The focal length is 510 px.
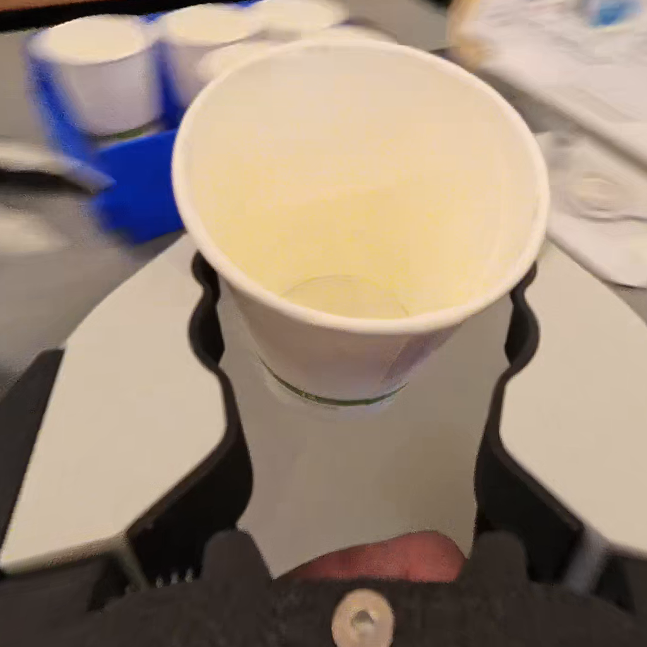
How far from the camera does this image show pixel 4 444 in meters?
0.078

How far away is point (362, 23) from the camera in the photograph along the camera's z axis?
0.764 m

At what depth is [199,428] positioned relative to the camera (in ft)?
0.254

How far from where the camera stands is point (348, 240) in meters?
0.170

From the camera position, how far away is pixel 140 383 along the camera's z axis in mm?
85

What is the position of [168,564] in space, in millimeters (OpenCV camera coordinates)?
(-19, 30, 72)

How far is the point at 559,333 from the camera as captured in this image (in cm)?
8.9

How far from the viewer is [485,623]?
0.051m

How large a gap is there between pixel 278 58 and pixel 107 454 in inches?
3.97

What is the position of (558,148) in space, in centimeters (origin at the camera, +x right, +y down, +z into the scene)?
(26.8, -20.1, 53.4)

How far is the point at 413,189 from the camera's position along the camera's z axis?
0.149m

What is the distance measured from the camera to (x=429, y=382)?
1.191 ft

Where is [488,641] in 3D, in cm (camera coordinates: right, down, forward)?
(1.6, 3.0, 5.0)
